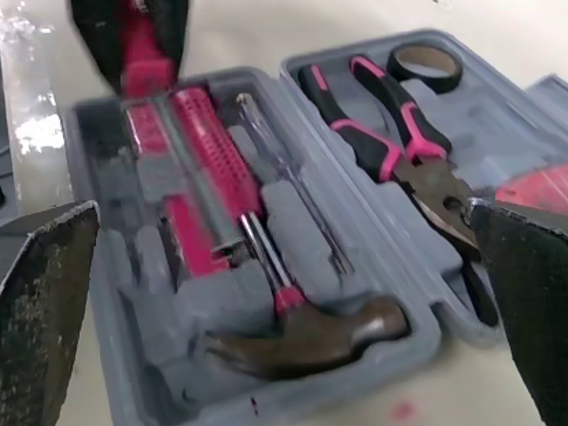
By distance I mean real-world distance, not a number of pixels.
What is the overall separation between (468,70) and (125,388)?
0.867ft

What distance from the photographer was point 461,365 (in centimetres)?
20.9

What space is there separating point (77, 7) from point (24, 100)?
0.132 m

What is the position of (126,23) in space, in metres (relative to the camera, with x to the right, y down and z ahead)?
(-0.067, -0.081, 0.221)

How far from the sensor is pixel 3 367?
0.062 m

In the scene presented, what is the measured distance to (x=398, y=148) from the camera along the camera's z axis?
0.875 ft

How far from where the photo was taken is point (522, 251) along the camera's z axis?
89 mm

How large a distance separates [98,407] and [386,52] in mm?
257

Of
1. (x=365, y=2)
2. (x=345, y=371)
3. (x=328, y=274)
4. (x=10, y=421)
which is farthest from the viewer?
(x=365, y=2)

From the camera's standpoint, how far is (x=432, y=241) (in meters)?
0.234

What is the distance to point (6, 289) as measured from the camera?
62 millimetres

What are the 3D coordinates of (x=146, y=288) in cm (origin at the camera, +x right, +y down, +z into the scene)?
(-5.6, 3.0, 21.5)

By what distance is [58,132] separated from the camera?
11.66 inches

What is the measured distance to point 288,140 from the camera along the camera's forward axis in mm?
276

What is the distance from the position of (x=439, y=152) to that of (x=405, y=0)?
0.201m

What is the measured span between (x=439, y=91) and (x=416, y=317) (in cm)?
16.1

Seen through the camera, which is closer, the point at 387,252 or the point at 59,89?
the point at 387,252

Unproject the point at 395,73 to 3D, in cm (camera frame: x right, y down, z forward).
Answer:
(6.6, -8.4, 32.5)

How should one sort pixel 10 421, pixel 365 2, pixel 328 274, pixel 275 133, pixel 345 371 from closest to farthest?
pixel 10 421, pixel 345 371, pixel 328 274, pixel 275 133, pixel 365 2

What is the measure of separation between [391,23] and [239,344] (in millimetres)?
281

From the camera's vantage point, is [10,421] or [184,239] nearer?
[10,421]

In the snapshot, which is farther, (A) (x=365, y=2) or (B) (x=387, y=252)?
(A) (x=365, y=2)

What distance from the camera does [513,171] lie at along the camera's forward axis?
0.894 ft
